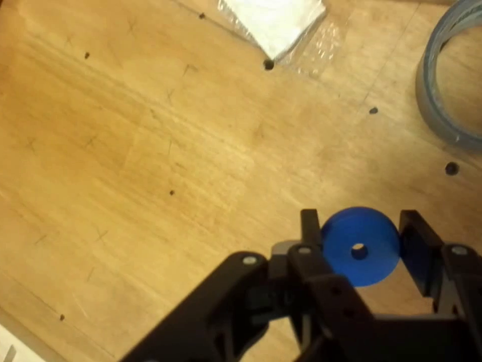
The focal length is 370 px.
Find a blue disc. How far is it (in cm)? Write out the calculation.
Location: (361, 235)
Edges: (339, 211), (384, 278)
Span in pixels = sqrt((384 - 339)^2 + (278 - 211)^2) = 81 px
Real span ≈ 3.6 cm
Distance = focal length * real span / span in pixels = 370 * 3.6 / 81 = 16.4 cm
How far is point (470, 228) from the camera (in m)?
0.26
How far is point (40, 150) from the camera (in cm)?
34.4
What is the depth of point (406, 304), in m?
0.28
